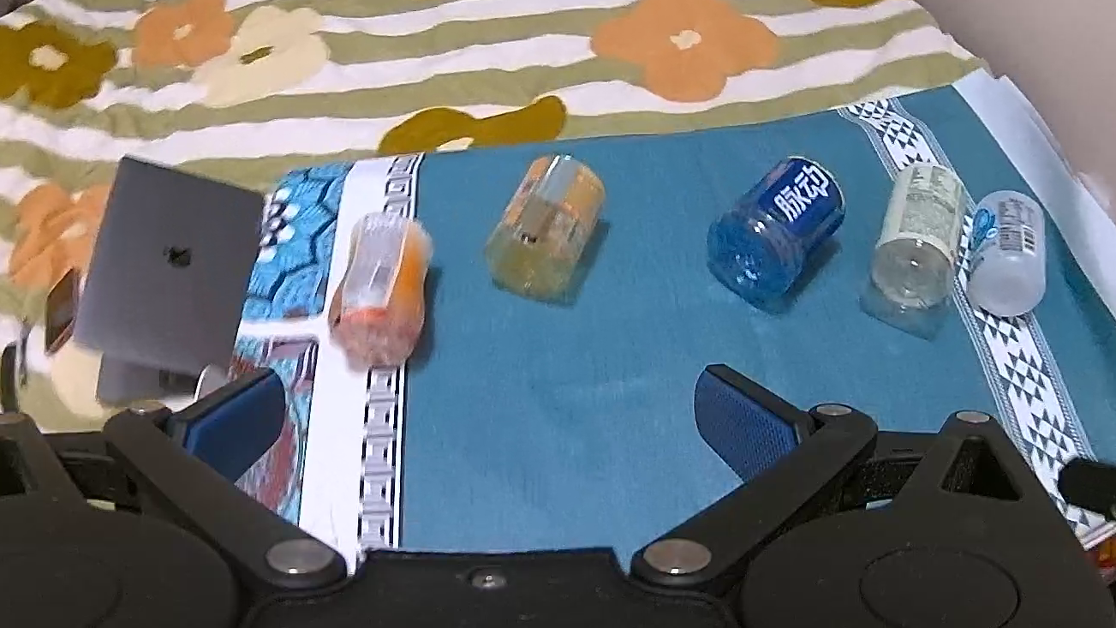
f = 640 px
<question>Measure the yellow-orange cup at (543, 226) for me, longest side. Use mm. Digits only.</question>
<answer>97</answer>
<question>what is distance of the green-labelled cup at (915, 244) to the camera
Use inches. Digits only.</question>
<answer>13.3</answer>
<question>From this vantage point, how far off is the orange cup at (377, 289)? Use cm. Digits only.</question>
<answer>37.8</answer>
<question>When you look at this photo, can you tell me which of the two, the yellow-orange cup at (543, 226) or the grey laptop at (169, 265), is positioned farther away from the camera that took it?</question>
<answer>grey laptop</answer>
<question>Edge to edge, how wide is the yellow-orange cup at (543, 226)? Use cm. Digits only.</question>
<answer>5.6</answer>
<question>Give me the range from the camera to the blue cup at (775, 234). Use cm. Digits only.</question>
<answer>35.6</answer>
